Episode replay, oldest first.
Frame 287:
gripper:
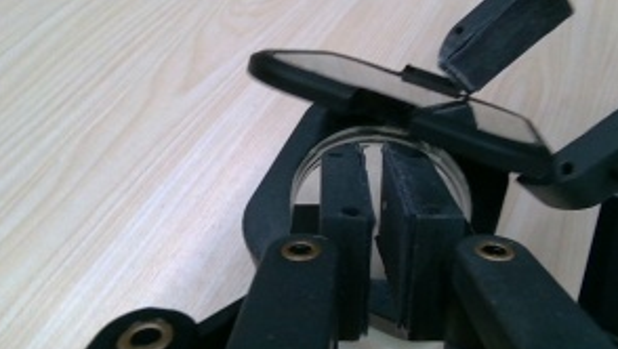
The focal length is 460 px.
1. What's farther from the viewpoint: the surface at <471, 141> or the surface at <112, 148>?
The surface at <112, 148>
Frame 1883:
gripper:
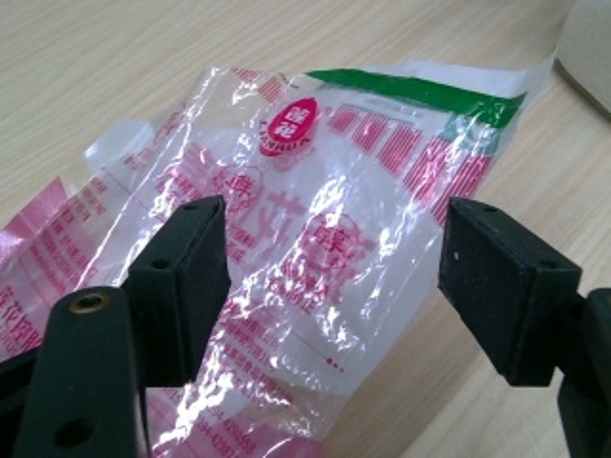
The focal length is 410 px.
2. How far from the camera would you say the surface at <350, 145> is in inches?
5.6 inches
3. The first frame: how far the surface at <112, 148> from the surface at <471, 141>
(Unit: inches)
8.1 inches
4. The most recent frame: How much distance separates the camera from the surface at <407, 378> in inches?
5.2 inches
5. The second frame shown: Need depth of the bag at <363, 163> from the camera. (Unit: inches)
5.4 inches
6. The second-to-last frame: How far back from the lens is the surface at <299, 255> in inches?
2.9 inches
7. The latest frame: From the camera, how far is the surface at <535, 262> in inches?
2.8 inches
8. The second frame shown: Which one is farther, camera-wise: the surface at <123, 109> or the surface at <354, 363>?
The surface at <123, 109>
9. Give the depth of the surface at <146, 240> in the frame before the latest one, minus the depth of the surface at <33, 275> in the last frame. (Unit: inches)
3.3 inches
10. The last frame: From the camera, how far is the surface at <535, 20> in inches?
8.9 inches
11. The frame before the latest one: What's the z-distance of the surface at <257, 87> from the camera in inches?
11.1 inches
